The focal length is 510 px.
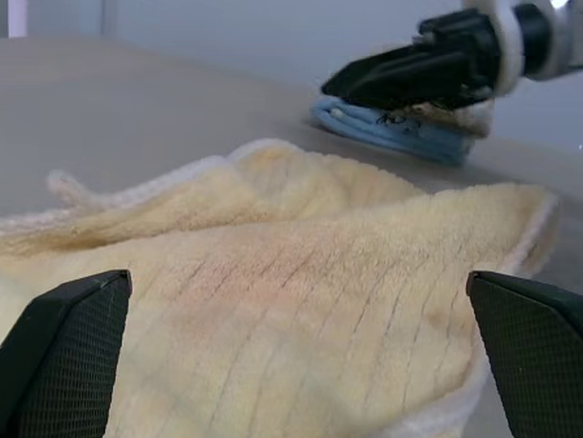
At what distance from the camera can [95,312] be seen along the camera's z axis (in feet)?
0.267

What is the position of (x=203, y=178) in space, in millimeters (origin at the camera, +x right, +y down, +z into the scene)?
(-44, -20, 251)

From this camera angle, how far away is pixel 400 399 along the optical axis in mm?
175

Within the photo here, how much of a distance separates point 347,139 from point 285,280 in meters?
0.305

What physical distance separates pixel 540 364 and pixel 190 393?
0.359ft

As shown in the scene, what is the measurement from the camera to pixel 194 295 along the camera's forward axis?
0.680ft

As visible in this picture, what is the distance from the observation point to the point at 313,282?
23.0cm

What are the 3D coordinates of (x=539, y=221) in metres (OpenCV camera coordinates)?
(0.128, 0.002, 0.276)

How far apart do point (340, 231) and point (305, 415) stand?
9.9 centimetres

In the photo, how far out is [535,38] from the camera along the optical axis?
1.161ft

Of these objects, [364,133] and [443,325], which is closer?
[443,325]

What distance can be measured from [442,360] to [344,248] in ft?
0.219

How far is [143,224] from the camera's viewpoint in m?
0.230

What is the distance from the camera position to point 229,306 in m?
0.206

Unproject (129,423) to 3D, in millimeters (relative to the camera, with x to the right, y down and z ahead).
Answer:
(-46, 58, 140)

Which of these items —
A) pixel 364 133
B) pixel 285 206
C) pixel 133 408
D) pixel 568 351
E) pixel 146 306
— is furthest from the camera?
pixel 364 133

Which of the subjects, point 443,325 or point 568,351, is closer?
point 568,351

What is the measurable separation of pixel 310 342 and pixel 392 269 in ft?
0.220

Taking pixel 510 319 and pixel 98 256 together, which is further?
pixel 98 256

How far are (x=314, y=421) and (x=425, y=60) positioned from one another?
0.254 metres

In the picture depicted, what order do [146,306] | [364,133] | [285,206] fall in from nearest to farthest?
1. [146,306]
2. [285,206]
3. [364,133]

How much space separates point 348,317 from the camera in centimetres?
21.1

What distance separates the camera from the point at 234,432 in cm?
14.7
